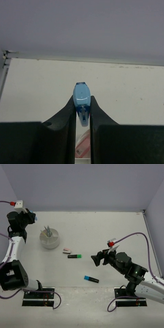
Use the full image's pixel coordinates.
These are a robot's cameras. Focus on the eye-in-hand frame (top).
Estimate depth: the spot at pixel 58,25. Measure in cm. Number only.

43.0

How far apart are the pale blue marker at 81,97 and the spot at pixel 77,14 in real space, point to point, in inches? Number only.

14.2

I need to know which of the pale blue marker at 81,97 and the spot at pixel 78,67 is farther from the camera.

spot at pixel 78,67

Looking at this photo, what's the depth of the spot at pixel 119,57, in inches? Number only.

22.5

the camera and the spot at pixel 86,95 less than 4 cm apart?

No.

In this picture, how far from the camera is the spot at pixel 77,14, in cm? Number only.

39.9

